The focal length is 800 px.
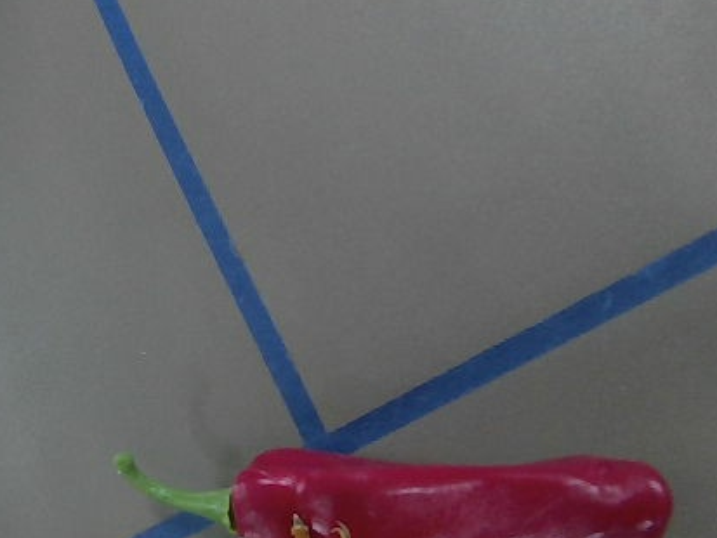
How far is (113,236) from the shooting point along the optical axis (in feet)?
0.923

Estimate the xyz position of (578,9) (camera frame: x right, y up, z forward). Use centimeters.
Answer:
(6.4, 7.6, 24.8)

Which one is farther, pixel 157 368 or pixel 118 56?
pixel 118 56

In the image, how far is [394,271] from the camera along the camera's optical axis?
250 millimetres

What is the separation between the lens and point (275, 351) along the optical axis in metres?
0.257

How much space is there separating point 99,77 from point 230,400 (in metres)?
0.131

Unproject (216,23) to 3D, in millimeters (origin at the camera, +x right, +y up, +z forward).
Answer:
(-50, 86, 282)

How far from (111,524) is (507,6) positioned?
0.211 m

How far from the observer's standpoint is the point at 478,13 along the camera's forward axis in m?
0.256

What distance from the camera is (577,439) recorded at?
227 millimetres

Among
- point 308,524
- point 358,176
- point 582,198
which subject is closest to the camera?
point 308,524

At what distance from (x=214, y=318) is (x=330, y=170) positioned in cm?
6.2

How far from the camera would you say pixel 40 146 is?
29.6 centimetres

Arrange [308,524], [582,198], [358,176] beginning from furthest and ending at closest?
1. [358,176]
2. [582,198]
3. [308,524]

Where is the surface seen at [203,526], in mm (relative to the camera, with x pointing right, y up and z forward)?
(-50, -84, 253)

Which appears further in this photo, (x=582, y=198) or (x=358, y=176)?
(x=358, y=176)

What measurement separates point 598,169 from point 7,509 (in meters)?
0.230

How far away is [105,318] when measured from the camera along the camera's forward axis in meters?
0.277

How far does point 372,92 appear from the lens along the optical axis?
26.2 cm

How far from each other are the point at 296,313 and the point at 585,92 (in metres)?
0.108

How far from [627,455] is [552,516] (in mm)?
36

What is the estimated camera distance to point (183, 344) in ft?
0.875

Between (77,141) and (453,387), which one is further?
(77,141)
